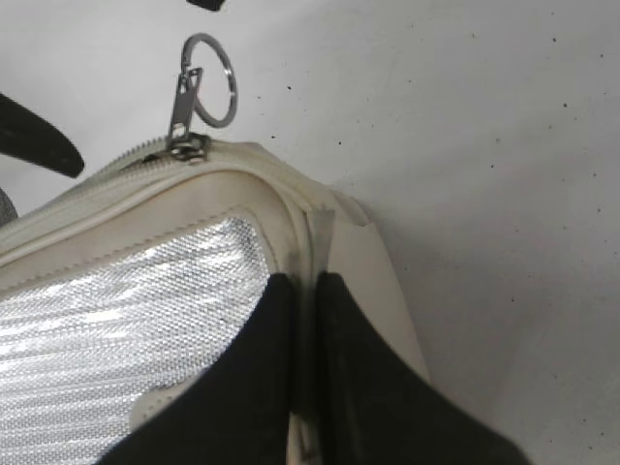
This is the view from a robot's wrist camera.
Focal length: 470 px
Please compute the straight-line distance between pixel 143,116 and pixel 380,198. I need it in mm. 134 millimetres
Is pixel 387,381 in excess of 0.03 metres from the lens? Yes
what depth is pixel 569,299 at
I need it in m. 0.184 metres
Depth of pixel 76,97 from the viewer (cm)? 26.8 centimetres
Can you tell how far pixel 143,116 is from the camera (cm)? 25.2 centimetres
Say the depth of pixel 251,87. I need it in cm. 22.8 centimetres
